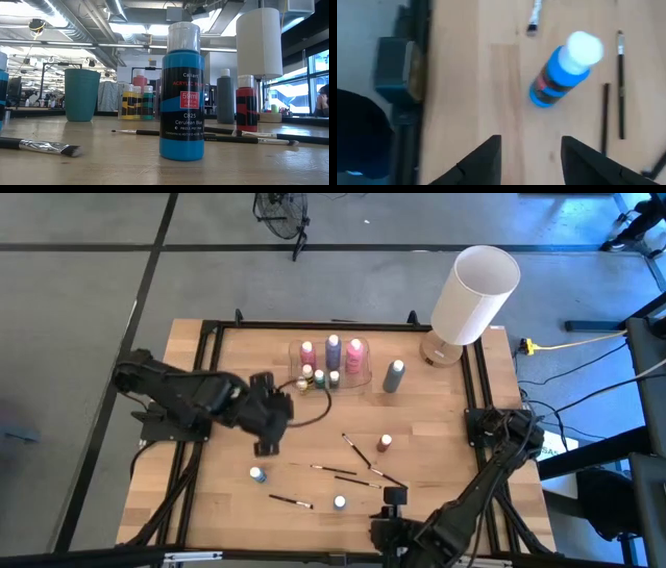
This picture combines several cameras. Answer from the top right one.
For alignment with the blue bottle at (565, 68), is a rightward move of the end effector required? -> Yes
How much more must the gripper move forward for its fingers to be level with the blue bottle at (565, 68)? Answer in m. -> The remaining forward travel before the fingers are even with the blue bottle at (565, 68) is 0.09 metres.
